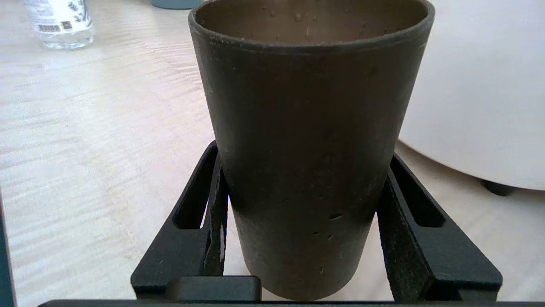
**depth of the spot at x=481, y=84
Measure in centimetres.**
The camera is 19.9 cm from the spot at x=481, y=84.

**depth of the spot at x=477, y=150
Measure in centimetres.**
The camera is 22.0 cm from the spot at x=477, y=150.

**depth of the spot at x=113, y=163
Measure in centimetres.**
The camera is 23.4 cm from the spot at x=113, y=163.

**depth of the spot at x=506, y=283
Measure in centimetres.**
The camera is 17.1 cm from the spot at x=506, y=283.

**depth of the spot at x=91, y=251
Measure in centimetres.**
The camera is 17.1 cm from the spot at x=91, y=251.

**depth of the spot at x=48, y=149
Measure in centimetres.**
The camera is 24.0 cm from the spot at x=48, y=149.

